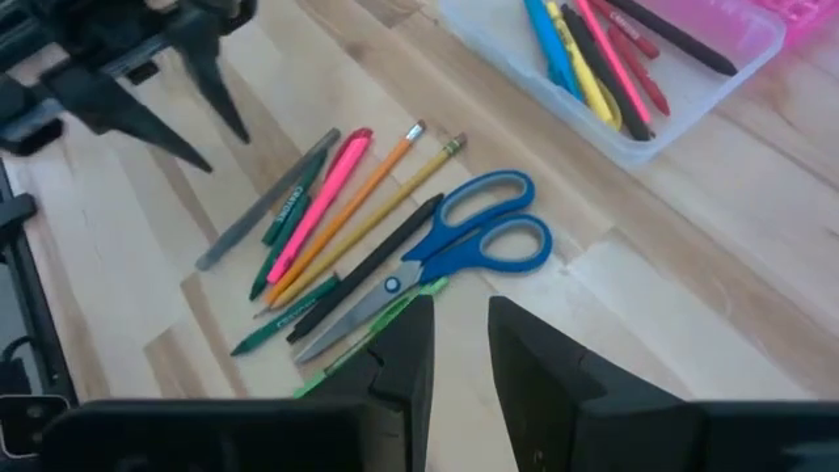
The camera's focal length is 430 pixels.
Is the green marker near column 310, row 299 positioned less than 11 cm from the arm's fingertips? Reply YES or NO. NO
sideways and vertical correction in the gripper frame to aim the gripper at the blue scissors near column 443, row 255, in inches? 0.2 right, 2.1 down
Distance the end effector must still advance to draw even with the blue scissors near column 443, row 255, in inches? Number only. 6.5
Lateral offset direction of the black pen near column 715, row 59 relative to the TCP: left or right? right
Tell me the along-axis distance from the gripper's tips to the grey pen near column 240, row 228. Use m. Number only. 0.214
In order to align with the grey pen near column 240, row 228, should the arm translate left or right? left
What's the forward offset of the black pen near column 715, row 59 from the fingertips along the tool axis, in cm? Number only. 22.5
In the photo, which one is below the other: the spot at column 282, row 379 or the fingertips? the spot at column 282, row 379
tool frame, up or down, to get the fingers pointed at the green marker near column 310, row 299 down
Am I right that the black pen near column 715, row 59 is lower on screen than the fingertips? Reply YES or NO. NO
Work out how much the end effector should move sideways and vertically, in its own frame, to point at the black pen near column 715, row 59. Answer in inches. 7.7 right, 2.8 up
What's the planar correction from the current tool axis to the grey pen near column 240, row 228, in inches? 5.9 left, 2.1 down
